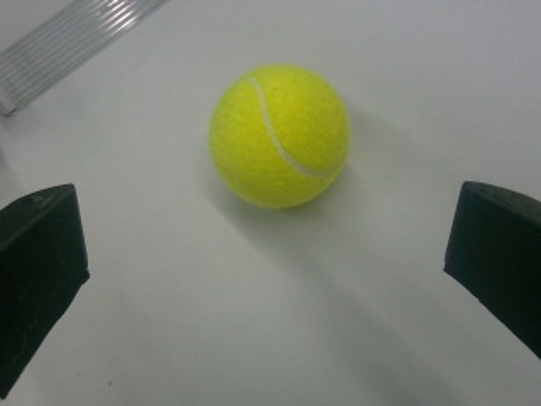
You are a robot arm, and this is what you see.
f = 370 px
The breadth of the ball is about 60 millimeters.
The ball is at a depth of 145 millimeters.
